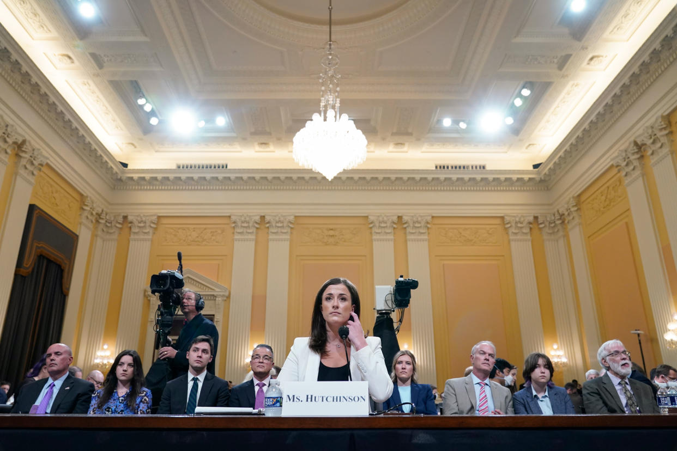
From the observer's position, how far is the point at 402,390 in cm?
389

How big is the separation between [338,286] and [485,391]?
7.60 feet

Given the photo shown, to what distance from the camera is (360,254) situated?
38.5ft

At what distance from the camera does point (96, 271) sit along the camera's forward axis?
36.8 feet

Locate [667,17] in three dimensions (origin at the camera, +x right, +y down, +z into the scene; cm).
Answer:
(507, -320, 694)

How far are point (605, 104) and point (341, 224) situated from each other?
6512 mm

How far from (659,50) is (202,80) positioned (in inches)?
334

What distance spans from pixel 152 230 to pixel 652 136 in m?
11.2

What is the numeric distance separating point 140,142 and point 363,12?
685cm

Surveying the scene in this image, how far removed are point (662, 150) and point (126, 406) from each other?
8.90 m

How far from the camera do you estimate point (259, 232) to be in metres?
11.9

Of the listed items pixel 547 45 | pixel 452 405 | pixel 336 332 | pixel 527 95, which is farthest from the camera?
pixel 527 95

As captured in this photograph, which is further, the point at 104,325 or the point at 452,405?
the point at 104,325

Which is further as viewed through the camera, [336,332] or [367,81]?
[367,81]

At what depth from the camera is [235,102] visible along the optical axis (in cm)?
1015

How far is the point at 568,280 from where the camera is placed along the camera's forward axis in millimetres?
11164

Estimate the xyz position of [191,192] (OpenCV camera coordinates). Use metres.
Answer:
(-3.95, -0.88, 12.05)

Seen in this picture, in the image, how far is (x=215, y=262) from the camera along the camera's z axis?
1158 cm

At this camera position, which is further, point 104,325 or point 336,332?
point 104,325

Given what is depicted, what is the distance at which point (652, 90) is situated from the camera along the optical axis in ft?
26.0

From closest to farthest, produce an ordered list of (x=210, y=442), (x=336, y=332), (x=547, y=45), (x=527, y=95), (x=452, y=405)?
(x=210, y=442) < (x=336, y=332) < (x=452, y=405) < (x=547, y=45) < (x=527, y=95)

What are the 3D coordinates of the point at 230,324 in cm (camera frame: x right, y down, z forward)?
(-261, 240, 1091)

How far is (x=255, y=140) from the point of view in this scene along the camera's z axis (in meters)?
11.8
